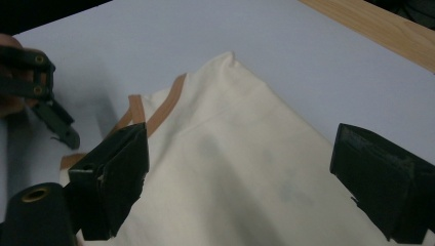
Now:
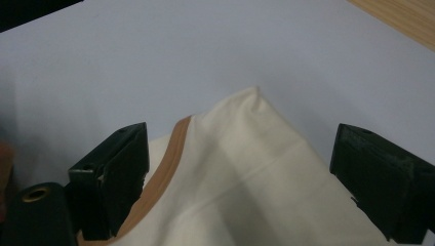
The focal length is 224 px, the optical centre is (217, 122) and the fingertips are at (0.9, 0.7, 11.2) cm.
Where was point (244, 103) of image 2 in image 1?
[224, 62]
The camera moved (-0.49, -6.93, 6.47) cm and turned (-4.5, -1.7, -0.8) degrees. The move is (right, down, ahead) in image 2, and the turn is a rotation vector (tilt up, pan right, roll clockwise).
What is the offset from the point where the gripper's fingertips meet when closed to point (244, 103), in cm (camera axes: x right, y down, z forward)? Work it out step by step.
In image 1: (224, 62)
Lens distortion: small
Corrected for the turn = (224, 62) rotated by (4.5, 1.7, 0.8) degrees = (232, 43)
Disparity in y = 43 - 103 = -60 px
Pixels from centre = 43 - 122 = -79 px
Depth = (focal length * move down - pixels from centre * move ahead) / disparity = (224 * (-6.93) - (-79) * 6.47) / (-60) = (-1552.32 - (-511.13)) / (-60) = -1041.19 / (-60) = 17.4 cm
Right of the camera = (x - centre x) * depth / focal length = (244 - 217) * 17.4 / 224 = 2.1 cm
Down from the camera = (y - centre y) * depth / focal length = (103 - 122) * 17.4 / 224 = -1.5 cm
Offset = (right, down, depth) - fingertips = (2.1, -1.5, 17.4) - (0.9, 0.7, 11.2) = (1.2, -2.2, 6.2) cm
Between the fingers? no
